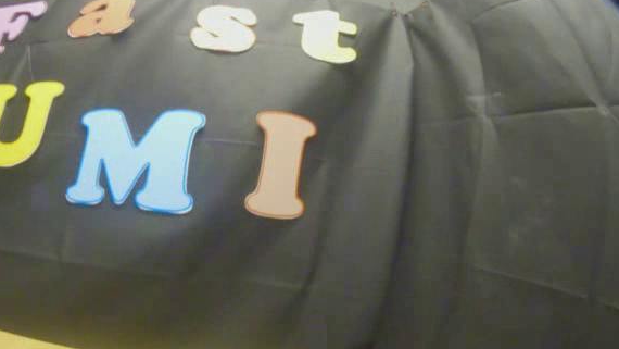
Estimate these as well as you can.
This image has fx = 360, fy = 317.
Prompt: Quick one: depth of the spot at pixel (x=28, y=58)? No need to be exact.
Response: ~780 millimeters

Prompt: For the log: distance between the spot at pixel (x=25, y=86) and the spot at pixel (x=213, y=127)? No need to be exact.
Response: ~603 millimeters

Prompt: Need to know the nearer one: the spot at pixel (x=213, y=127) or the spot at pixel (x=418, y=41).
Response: the spot at pixel (x=213, y=127)

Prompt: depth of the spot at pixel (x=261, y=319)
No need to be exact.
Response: ~761 millimeters

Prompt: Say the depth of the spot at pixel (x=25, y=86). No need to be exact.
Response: ~753 millimeters

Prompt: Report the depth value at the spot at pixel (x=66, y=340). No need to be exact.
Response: ~603 millimeters

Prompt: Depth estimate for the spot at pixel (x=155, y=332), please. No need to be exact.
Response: ~680 millimeters

